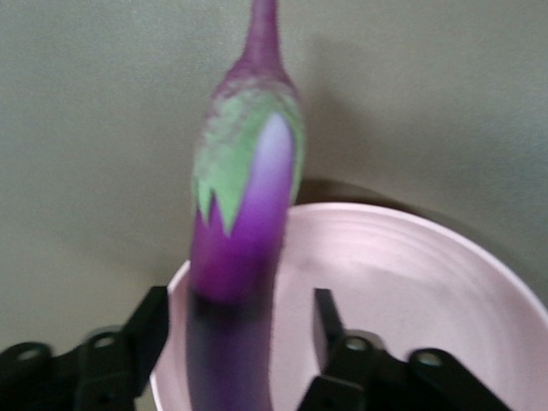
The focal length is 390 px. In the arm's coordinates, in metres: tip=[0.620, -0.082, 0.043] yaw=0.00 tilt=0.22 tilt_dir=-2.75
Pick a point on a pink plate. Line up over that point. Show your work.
Pink plate: pixel (409, 281)
Spot straight below the gripper: (240, 321)
Error right in the picture ≈ 0.073 m
Error up in the picture ≈ 0.008 m
Picture right, in the arm's axes = (cos(yaw), sin(yaw)) = (cos(0.00), sin(0.00)) = (1.000, 0.000)
Picture up, in the arm's axes = (-sin(yaw), cos(yaw)) = (0.000, 1.000)
Move = error right × picture right + error up × picture up = 0.073 × (1.000, 0.000) + 0.008 × (0.000, 1.000) = (0.073, 0.008) m
Target = tip + move = (0.620, -0.082) + (0.073, 0.008) = (0.693, -0.074) m
Length of the move = √(0.073² + 0.008²) = 0.073 m
Lined up before the move (within 0.02 m)? 0.073 ≥ 0.02, so no
